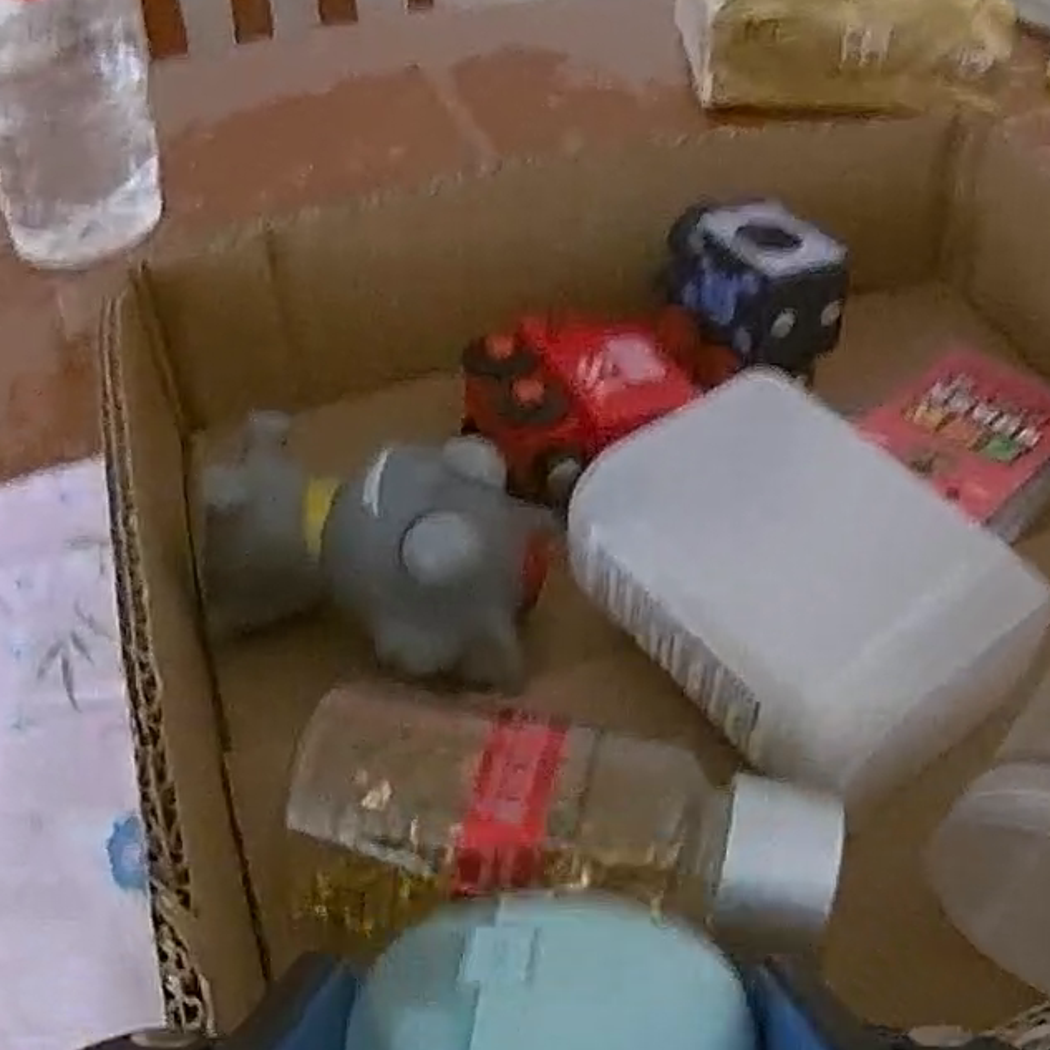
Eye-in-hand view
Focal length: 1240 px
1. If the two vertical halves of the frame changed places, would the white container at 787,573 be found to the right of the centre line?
no
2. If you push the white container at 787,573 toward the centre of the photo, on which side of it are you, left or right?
right
